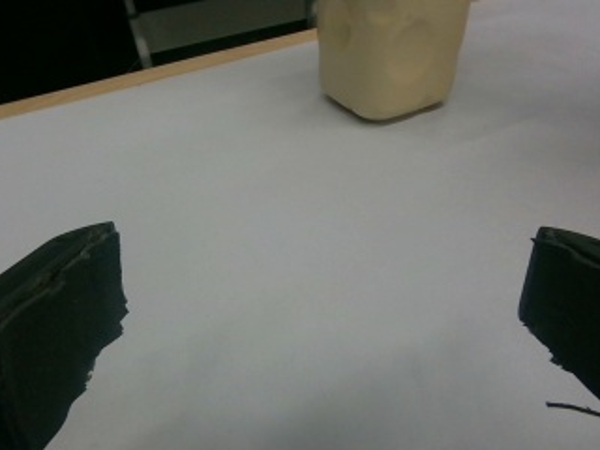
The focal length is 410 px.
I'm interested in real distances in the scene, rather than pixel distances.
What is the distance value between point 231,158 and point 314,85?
5.01 inches

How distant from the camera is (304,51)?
423 mm

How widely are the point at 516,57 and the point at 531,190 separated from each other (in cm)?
20.7

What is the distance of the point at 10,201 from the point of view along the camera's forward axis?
251 millimetres

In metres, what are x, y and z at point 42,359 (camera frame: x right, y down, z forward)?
(-0.040, 0.021, 0.062)

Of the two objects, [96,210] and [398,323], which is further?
[96,210]

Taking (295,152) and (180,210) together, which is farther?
(295,152)

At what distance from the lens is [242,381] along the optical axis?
0.511 feet

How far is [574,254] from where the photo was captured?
0.256 ft

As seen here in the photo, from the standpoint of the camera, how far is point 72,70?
58.70 inches

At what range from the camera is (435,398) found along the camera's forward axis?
0.148 m

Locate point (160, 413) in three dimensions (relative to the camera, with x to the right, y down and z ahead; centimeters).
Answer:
(-5.2, 7.0, 14.7)

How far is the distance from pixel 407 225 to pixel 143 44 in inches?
62.54

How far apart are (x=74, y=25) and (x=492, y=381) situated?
5.601 feet

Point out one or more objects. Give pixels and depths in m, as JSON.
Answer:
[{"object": "cup", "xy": [392, 51], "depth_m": 0.258}]

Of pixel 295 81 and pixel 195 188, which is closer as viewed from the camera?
pixel 195 188

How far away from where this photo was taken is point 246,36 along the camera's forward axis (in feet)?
5.712

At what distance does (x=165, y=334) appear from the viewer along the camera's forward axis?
0.173 m
